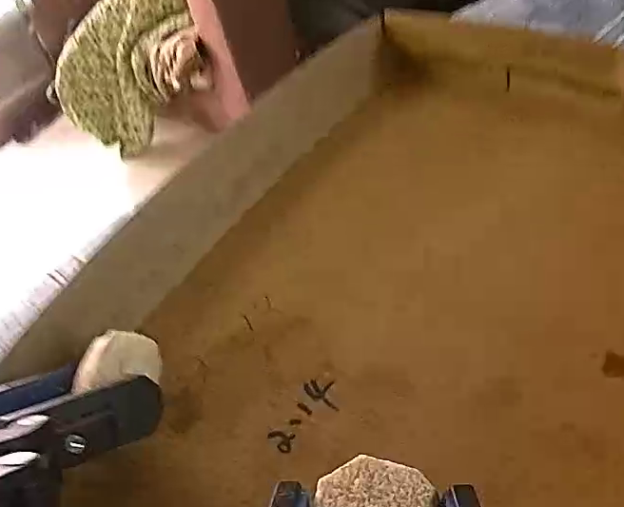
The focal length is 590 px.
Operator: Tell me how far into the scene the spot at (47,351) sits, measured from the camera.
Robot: Looks like 193 mm.
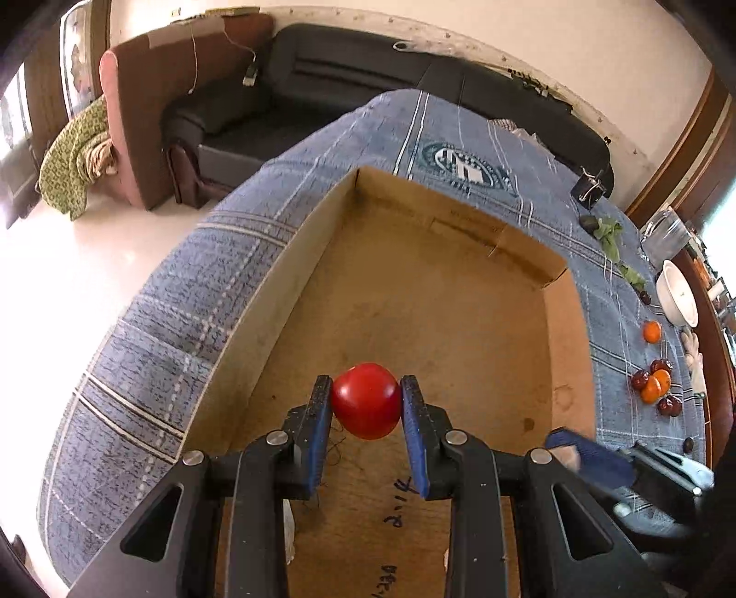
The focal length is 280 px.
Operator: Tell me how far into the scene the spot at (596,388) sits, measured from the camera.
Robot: Looks like 185 mm.
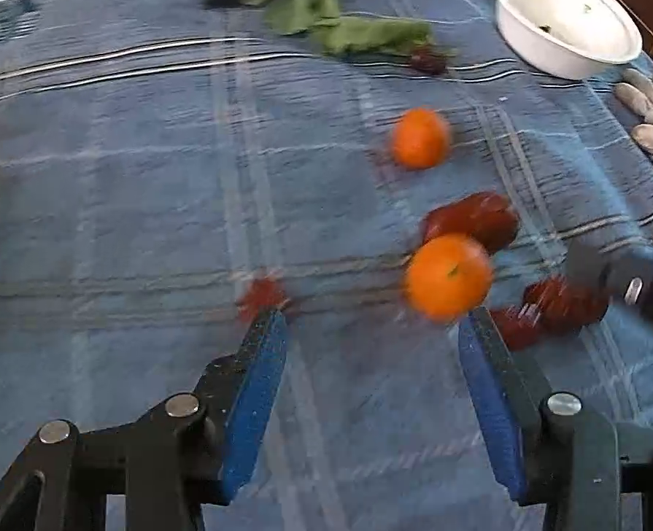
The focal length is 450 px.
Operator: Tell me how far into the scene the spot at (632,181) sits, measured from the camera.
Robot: Looks like 261 mm.
